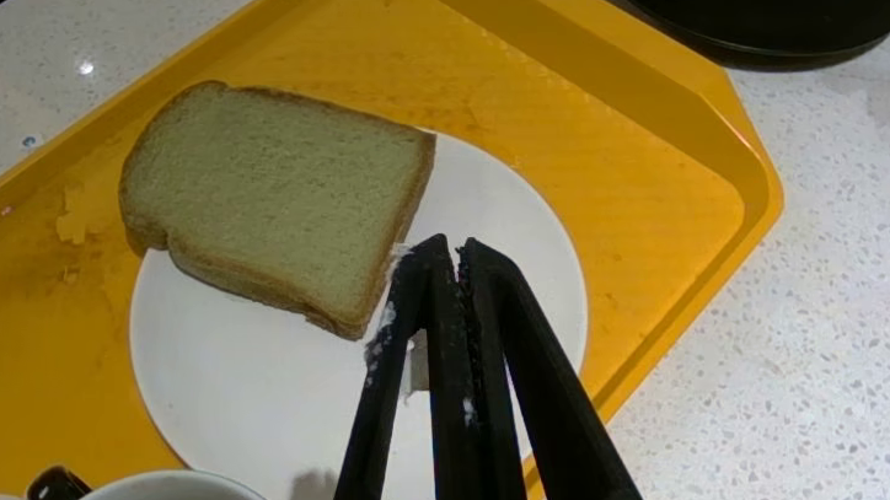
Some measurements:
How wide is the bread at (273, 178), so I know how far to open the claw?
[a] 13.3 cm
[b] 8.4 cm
a
